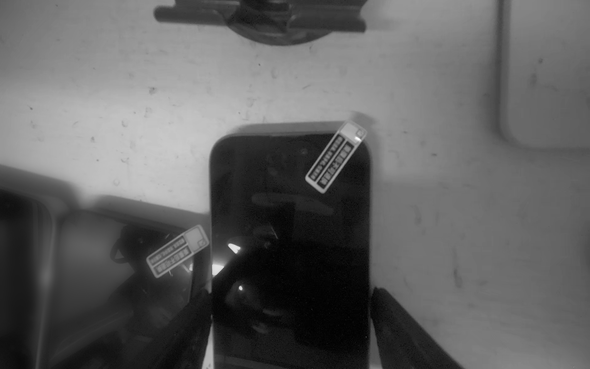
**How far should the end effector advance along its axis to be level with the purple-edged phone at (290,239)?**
About 0.3 inches along the axis.

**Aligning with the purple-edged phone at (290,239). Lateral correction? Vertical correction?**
0.0 inches to the left and 1.0 inches up in the gripper's frame.

